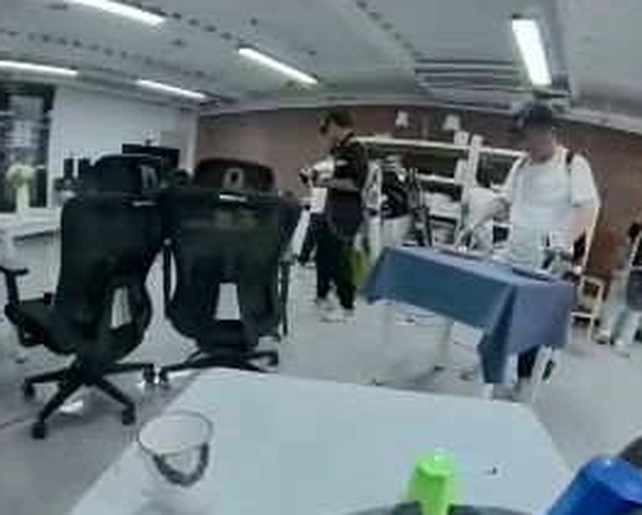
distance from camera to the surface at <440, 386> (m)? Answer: 2.015 m
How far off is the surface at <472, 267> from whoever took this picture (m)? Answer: 1.513 m
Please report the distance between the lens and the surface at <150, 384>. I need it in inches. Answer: 73.0 in
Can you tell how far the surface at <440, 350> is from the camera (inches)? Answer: 90.0 in
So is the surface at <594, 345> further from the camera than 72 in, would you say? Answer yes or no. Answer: yes
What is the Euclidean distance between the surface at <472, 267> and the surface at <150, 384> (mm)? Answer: 1698 mm
